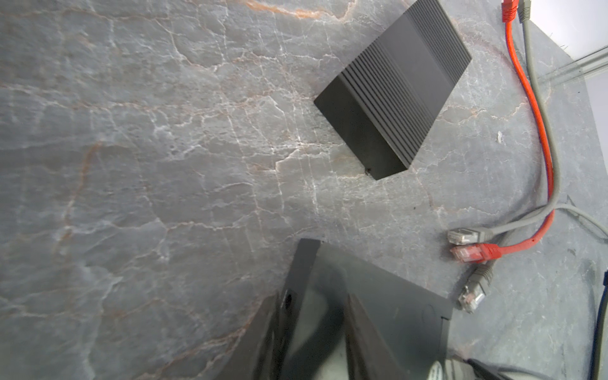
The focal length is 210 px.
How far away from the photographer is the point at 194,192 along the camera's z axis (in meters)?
0.10

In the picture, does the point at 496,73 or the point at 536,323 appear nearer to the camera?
the point at 536,323

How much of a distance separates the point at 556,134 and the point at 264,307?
0.48 m

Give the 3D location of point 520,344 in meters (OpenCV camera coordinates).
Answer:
(0.198, 0.138, 0.199)

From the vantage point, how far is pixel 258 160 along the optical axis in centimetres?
11.7

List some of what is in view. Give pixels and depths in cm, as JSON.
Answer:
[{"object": "ribbed black box", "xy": [394, 89], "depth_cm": 13.3}]

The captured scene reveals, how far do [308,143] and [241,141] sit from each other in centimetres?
4.0

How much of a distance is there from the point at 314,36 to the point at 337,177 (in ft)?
0.30

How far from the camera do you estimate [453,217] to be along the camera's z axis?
184mm

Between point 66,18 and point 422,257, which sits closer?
point 66,18

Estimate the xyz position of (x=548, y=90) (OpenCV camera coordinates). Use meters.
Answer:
(0.383, -0.143, 0.340)

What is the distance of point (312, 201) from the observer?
0.13m

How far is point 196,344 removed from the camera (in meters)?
0.09

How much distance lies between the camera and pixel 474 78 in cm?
23.9

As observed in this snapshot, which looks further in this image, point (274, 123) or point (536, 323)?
point (536, 323)

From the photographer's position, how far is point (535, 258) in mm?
237

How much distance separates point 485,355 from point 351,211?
16.7cm

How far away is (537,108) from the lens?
29.3cm
